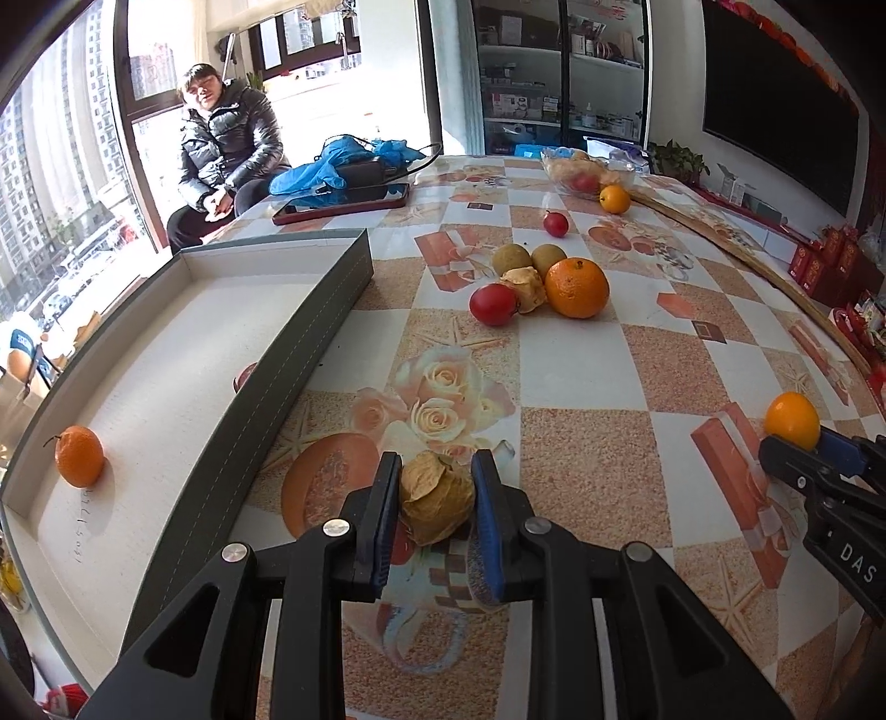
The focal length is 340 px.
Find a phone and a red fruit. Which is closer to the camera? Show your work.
Phone: pixel (309, 206), depth ~ 34.9 cm
Red fruit: pixel (493, 303), depth ~ 17.3 cm
Compare the depths: 17.3 < 34.9
Answer: red fruit
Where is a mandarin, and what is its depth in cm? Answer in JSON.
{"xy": [576, 286], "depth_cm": 16.8}
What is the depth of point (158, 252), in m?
1.44
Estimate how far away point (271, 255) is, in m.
0.23
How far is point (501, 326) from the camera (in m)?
0.18
